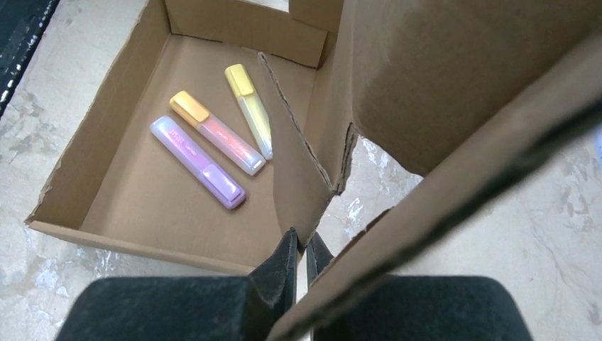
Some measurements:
Prompt: Estimate the camera's range to point (578,317).
Response: 33 cm

Prompt: What's the depth to point (101,157)?
Response: 28 cm

Prompt: i need the depth for point (156,57)
Response: 34 cm

Prompt: For the log: distance between point (156,57) and point (578,317)?
Response: 54 cm

